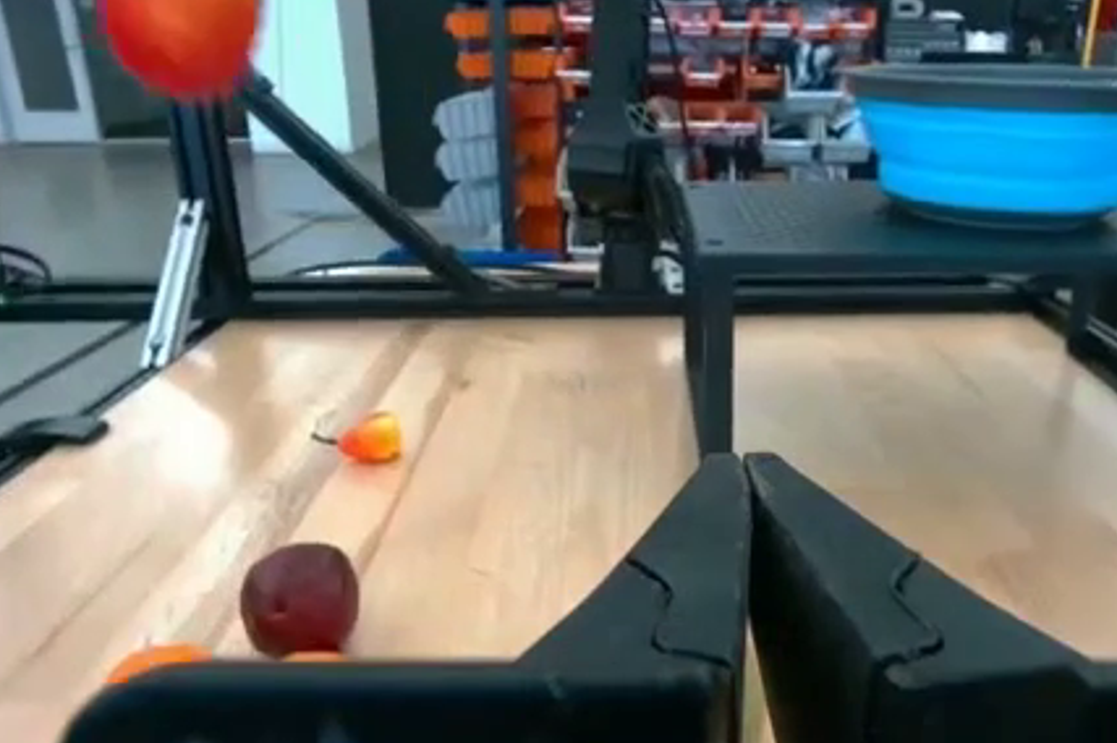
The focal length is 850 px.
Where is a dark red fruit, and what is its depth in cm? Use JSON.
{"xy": [299, 597], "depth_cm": 34.8}
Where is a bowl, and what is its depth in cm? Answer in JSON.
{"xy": [1013, 142], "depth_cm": 46.6}
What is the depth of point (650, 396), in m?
0.634
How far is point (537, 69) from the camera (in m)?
3.164
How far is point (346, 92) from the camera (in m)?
4.516
